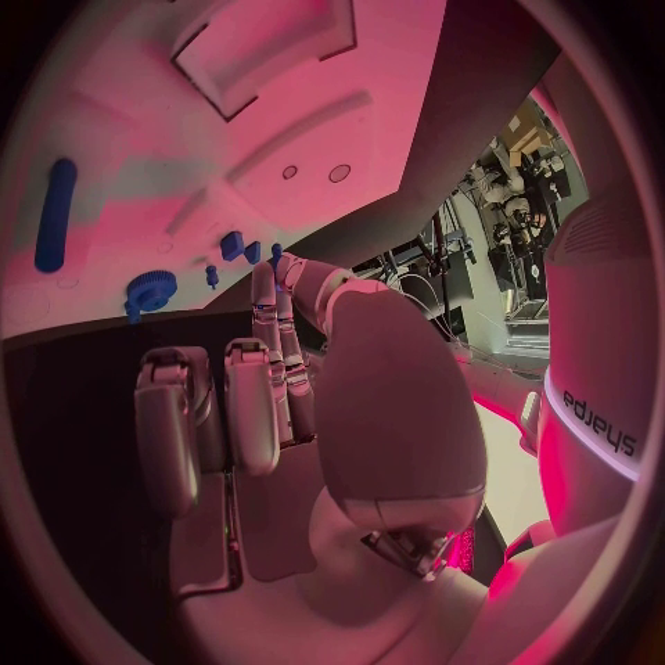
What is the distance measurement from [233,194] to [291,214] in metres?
0.073

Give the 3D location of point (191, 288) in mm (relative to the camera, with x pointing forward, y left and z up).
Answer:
(225, 197, 49)

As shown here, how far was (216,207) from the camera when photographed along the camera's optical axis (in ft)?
0.407

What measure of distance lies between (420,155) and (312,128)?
0.532 feet

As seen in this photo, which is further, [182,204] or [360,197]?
[360,197]

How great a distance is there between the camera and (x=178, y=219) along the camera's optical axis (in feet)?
0.365

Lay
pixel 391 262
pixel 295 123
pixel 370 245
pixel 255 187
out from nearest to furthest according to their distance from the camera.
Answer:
1. pixel 295 123
2. pixel 255 187
3. pixel 370 245
4. pixel 391 262

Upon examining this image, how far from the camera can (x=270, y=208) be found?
159mm

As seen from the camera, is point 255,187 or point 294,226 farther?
point 294,226

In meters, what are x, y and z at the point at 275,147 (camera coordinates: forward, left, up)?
(0.100, 0.036, 0.100)

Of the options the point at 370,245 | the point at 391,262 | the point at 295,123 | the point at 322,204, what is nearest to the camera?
the point at 295,123

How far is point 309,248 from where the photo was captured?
0.325m

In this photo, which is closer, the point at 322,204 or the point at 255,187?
the point at 255,187

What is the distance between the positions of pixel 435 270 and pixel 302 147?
31.59 inches

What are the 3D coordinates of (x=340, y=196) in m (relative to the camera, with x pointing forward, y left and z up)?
(0.192, -0.014, 0.124)

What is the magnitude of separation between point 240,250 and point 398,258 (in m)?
1.289

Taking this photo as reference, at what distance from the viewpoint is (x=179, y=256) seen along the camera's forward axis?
150 millimetres

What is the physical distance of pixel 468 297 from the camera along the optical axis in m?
1.242

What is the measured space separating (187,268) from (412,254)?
1.374 m

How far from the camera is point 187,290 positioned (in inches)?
8.68

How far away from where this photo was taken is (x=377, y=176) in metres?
0.184

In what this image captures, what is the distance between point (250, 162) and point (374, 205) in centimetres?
21.8

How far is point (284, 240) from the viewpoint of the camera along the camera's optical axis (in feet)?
0.783
